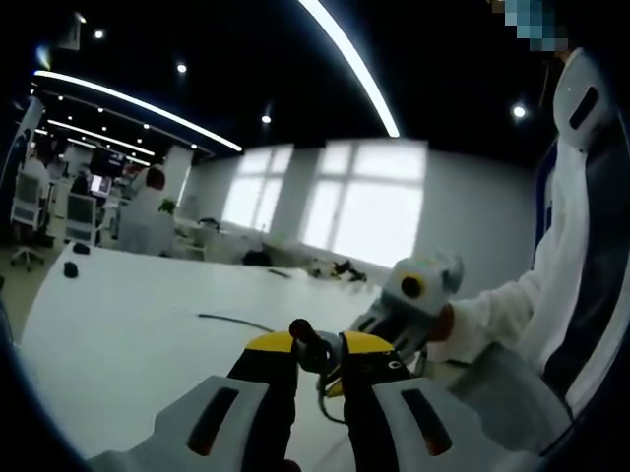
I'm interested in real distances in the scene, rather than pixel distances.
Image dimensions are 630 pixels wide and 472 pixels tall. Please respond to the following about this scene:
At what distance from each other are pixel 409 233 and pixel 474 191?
997 millimetres

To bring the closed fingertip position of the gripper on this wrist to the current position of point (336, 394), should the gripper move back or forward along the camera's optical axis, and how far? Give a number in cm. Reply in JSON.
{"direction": "forward", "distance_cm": 3.4}

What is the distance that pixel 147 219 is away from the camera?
1029 millimetres

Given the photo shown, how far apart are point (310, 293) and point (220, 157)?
15.116 feet

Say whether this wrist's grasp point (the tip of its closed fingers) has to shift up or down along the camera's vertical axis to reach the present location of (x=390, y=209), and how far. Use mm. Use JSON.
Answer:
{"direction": "up", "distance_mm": 390}

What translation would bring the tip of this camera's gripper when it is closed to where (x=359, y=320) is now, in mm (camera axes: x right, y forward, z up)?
(45, 104, -36)

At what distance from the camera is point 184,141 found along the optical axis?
12.277 feet

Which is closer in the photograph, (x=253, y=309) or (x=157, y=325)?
(x=157, y=325)

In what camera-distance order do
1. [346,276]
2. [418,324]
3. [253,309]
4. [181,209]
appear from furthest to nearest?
[181,209], [346,276], [253,309], [418,324]

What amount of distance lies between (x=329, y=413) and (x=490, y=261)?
240.0 centimetres

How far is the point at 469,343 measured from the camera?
0.210m

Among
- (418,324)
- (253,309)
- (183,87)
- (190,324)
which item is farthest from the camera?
(183,87)

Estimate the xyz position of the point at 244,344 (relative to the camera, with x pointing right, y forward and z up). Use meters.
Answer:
(-0.188, 0.461, -0.278)

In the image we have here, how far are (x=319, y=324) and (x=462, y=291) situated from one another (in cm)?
199.2

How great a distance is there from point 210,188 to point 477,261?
5.308m

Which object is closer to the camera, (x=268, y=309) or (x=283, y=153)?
(x=268, y=309)

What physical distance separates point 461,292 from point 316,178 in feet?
8.209

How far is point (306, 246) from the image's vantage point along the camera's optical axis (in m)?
2.953

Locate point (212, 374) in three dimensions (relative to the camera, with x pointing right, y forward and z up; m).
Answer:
(-0.206, 0.302, -0.269)

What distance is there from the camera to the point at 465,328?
213 millimetres

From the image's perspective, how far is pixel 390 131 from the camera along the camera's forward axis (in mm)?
2123

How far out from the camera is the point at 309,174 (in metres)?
3.115

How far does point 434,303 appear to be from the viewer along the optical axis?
0.183 m

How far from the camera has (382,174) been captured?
254.4 cm

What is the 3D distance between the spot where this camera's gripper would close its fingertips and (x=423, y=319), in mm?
140

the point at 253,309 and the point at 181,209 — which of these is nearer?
the point at 253,309

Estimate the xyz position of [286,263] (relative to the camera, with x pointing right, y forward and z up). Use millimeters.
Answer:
(-422, 2840, -363)
